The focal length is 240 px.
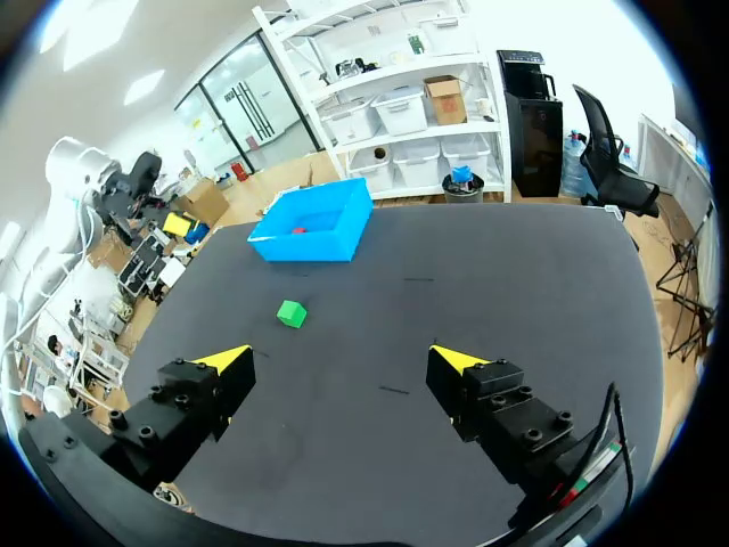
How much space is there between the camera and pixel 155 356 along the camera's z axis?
1.494ft

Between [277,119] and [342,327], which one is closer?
[342,327]

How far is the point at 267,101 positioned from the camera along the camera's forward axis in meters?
2.90

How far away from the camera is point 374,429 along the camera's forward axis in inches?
8.76

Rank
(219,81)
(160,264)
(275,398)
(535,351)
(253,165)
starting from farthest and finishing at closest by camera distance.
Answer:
1. (253,165)
2. (219,81)
3. (160,264)
4. (275,398)
5. (535,351)

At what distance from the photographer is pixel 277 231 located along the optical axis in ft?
1.77

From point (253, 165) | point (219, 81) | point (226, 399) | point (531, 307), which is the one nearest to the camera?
point (226, 399)

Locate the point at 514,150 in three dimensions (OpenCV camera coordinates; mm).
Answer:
(1099, -776, 1212)

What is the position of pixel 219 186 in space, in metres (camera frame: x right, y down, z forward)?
(-2.457, -1.489, 3.847)

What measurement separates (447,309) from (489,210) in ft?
0.70

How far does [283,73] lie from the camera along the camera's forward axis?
2.49 metres

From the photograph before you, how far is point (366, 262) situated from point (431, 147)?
1.33m

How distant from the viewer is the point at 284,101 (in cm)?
285.5

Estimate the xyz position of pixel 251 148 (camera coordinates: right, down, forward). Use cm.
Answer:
(-176.2, -207.3, 363.7)

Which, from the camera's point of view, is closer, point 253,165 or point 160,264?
point 160,264

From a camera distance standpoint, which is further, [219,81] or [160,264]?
[219,81]

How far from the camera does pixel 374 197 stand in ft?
5.54

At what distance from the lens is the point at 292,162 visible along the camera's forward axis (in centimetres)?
336.4

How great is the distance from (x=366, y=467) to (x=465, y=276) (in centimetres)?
27.6

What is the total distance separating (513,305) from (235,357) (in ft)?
0.99

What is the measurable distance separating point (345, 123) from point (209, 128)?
383.0 centimetres

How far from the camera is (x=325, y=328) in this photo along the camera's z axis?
1.130 feet

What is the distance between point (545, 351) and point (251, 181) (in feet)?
13.61
